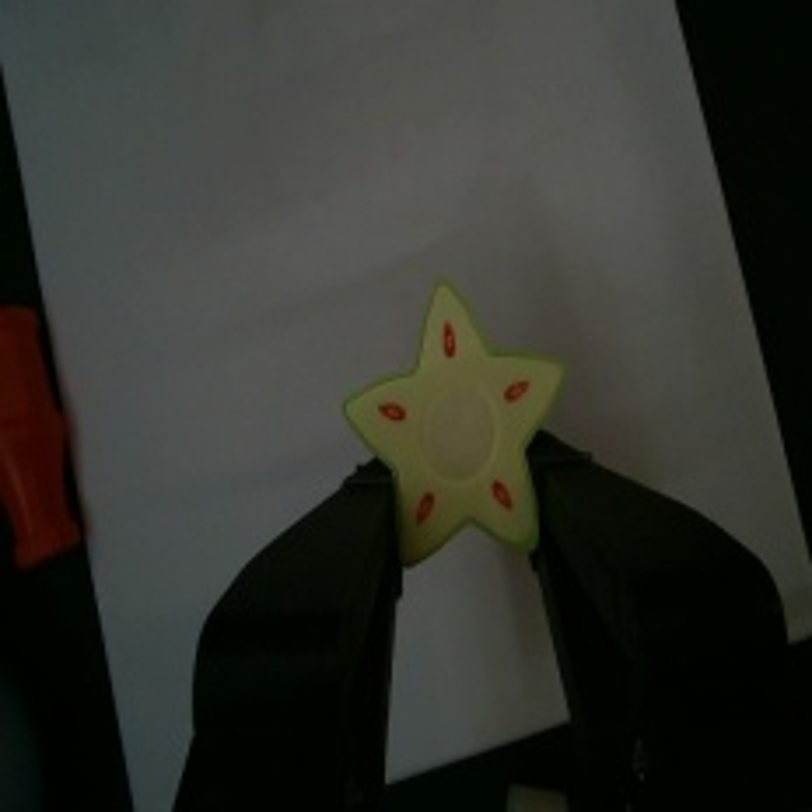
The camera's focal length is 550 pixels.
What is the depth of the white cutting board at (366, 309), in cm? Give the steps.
Physical size ≈ 27.6 cm
Edges: (62, 368), (729, 240)
Size in pixels = √((729 − 62)² + (368 − 240)²) = 679 px
Depth = focal length × physical size / size in pixels = 550 × 27.6 / 679 = 22.4 cm
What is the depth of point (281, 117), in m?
0.22
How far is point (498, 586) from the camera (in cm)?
21.2
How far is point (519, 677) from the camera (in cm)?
21.1
